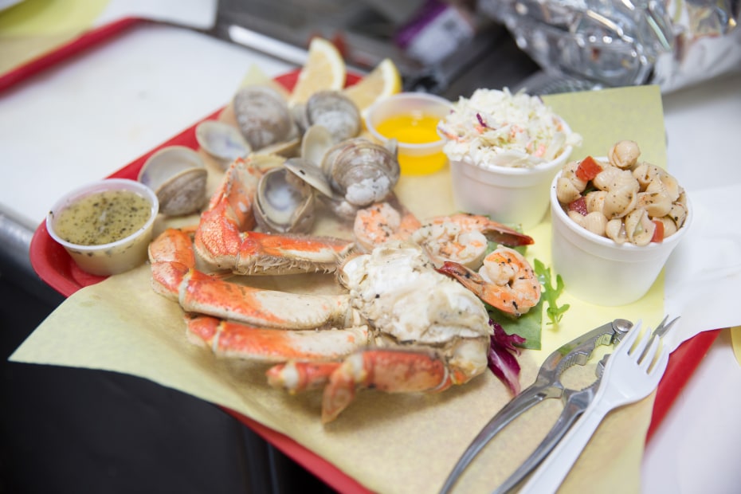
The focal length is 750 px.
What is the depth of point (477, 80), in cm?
68.1
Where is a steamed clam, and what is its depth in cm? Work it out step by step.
Location: (346, 170)
Edges: (301, 155), (394, 185)
Span in pixels = sqrt((394 - 301)**2 + (185 - 155)**2) = 98 px
True span ~ 6.9 cm
Depth = focal length * true span / span in pixels = 750 * 6.9 / 98 = 52.8 cm
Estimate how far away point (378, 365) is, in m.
0.408
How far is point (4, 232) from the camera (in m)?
0.541
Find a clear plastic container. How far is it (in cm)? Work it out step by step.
Location: (113, 249)
Edges: (52, 237), (153, 225)
Span in pixels = sqrt((153 - 52)**2 + (237 - 225)**2) = 102 px
True span ~ 6.8 cm
Depth = focal length * true span / span in pixels = 750 * 6.8 / 102 = 50.0 cm
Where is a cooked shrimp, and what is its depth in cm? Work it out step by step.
Location: (486, 229)
Edges: (432, 218), (532, 241)
Span in pixels = sqrt((532 - 432)**2 + (241 - 218)**2) = 103 px
True span ~ 7.0 cm
Depth = focal length * true span / span in pixels = 750 * 7.0 / 103 = 51.0 cm
